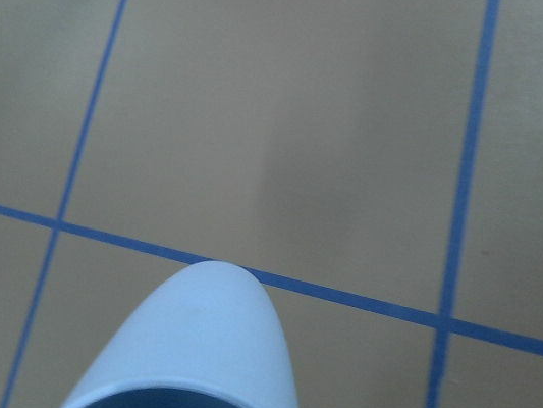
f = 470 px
Operator: I need to know which is nearer the camera, pixel (x=327, y=385) or pixel (x=38, y=203).
Robot: pixel (x=327, y=385)
Operator: What is the distance between the camera and pixel (x=408, y=313) (centimetres)?
Robot: 35.8 cm
Operator: What's the distance to pixel (x=510, y=17) from the camera position (centimetres)?
Robot: 38.1 cm
